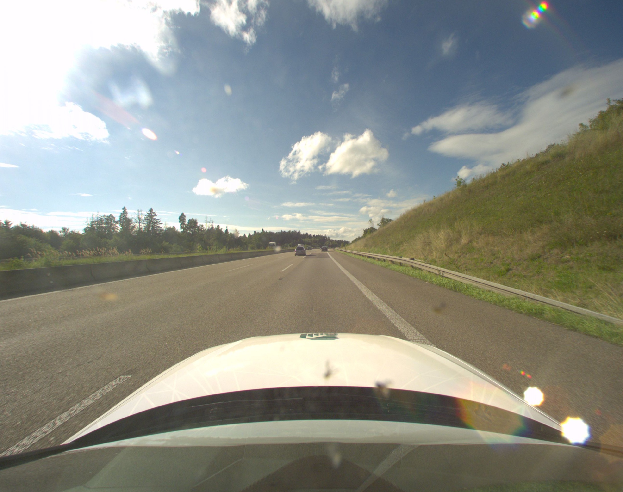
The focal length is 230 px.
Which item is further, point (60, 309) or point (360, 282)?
point (360, 282)

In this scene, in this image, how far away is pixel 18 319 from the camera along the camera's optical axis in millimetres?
5135

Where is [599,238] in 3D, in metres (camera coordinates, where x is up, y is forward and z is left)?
(0.20, 7.66, -9.32)

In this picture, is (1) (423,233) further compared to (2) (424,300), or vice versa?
(1) (423,233)

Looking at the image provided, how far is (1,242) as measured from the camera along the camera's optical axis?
152ft

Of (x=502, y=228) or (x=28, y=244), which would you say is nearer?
(x=502, y=228)

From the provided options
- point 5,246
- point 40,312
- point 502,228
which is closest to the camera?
point 40,312

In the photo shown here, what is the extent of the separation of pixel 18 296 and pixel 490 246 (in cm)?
1954

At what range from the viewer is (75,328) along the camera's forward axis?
451cm

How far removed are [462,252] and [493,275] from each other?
4.50 meters

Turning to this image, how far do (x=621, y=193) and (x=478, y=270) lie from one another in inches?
221

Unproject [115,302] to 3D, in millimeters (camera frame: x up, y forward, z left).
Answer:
(-1631, 6613, 5694)

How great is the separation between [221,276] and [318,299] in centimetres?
755

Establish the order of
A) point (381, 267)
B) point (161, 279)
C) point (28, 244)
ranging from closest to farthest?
point (161, 279), point (381, 267), point (28, 244)

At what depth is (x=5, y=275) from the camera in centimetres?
810

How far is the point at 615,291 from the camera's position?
238 inches

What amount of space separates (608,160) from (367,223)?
1991 inches

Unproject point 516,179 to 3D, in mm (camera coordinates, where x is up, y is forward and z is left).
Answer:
(5396, 19687, -16961)

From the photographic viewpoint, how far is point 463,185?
28680mm

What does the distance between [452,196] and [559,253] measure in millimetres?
23961

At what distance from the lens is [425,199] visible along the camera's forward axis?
39.5 metres

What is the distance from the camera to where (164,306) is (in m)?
6.10

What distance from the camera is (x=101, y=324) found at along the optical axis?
15.6ft
